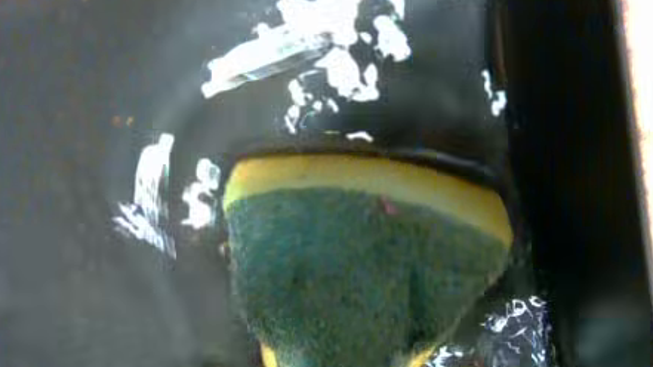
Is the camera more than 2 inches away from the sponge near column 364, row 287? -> Yep
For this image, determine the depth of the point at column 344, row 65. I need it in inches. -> 4.2 inches
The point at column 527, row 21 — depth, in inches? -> 3.7 inches
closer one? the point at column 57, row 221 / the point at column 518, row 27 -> The point at column 518, row 27
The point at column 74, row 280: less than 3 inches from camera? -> Nope
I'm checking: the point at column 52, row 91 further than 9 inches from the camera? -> Nope
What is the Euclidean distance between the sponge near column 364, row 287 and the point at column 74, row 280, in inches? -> 3.2 inches
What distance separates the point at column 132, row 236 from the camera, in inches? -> 4.7 inches
